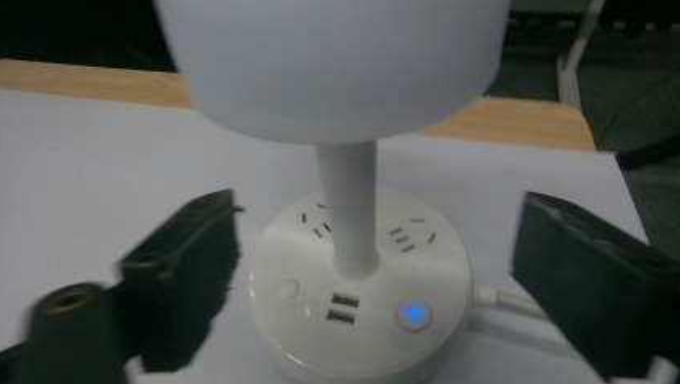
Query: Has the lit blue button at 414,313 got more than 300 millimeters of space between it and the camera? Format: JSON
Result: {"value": false}
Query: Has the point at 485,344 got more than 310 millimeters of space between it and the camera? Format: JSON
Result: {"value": false}
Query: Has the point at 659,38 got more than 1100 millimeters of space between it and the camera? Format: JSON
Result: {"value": true}
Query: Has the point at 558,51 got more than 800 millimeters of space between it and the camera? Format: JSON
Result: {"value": true}
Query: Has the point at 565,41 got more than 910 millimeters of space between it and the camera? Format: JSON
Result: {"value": true}
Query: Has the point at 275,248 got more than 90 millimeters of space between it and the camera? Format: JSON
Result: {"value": true}
